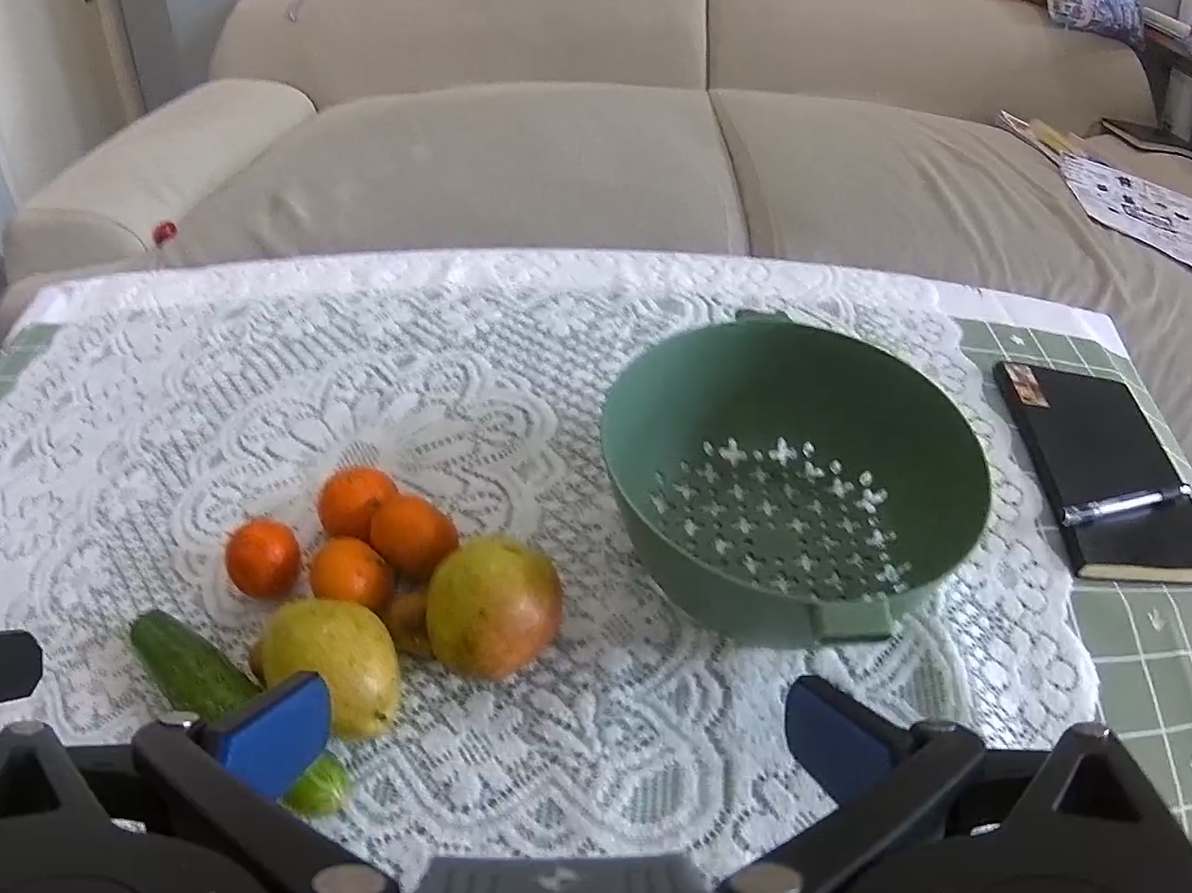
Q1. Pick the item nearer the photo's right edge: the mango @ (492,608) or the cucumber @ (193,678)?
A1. the mango

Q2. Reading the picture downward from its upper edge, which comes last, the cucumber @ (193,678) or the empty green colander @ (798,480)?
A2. the cucumber

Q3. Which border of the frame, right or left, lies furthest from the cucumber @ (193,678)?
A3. right

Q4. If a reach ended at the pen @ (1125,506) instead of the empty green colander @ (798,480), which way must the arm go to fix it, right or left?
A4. left

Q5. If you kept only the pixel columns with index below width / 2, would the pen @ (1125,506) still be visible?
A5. no

